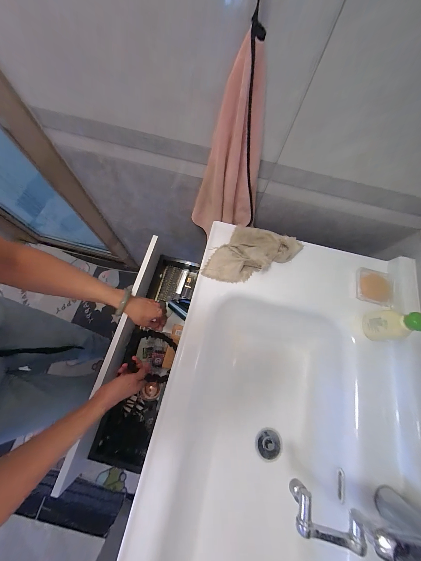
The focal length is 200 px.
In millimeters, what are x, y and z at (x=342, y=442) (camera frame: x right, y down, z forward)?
(295, 363, 442)

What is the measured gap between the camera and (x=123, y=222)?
0.831m

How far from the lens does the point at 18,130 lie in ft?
1.706

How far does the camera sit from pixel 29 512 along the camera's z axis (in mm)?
921

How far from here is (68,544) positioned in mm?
886

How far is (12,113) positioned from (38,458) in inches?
28.39

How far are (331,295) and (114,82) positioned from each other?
27.62 inches

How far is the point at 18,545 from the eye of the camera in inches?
34.69

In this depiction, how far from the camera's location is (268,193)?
50.3 cm

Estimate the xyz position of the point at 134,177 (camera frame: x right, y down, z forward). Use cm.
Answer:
(-22.3, -30.1, 57.7)

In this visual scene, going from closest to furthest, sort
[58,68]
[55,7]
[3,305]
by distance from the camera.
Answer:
1. [55,7]
2. [58,68]
3. [3,305]

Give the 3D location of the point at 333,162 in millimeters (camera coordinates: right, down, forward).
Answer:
(261, -250, 419)

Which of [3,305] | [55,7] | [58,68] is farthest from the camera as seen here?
[3,305]

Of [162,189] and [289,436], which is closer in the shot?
[289,436]

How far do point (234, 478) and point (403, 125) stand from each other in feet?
2.697

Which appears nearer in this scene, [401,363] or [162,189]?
[401,363]

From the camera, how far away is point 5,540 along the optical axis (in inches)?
34.34

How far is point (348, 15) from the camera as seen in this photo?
23.6 cm

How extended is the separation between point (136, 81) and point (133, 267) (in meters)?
1.049

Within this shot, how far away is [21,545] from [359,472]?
1474 mm

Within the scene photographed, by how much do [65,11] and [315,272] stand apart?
2.308 feet

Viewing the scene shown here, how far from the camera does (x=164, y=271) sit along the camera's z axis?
726mm

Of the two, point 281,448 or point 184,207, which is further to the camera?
point 184,207
